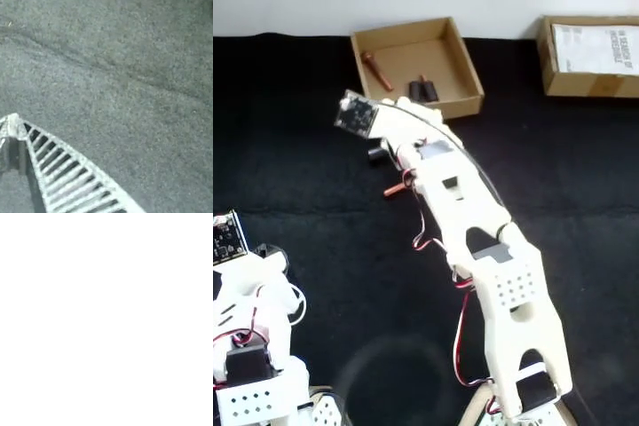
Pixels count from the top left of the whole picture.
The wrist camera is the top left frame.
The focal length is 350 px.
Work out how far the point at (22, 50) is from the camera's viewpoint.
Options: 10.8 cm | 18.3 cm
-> 18.3 cm
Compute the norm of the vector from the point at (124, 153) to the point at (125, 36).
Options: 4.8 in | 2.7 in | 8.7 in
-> 2.7 in
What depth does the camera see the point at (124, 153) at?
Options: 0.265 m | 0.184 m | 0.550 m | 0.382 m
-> 0.184 m
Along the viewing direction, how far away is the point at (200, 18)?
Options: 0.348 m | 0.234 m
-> 0.234 m
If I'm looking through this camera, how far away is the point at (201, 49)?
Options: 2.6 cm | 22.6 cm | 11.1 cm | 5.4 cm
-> 22.6 cm
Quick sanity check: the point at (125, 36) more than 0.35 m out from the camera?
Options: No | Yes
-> No
